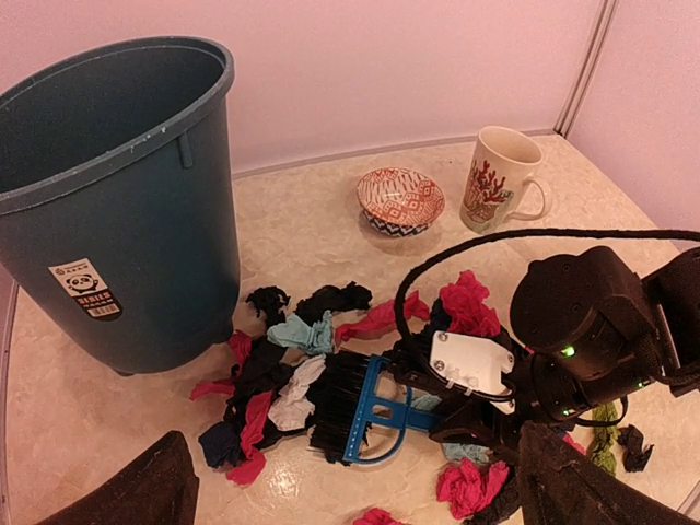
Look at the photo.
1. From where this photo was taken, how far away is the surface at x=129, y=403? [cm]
About 34.1 centimeters.
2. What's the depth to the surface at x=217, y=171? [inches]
About 10.4 inches.
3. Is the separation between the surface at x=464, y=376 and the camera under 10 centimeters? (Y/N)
N.
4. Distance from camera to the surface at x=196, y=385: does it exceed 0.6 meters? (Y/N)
N.
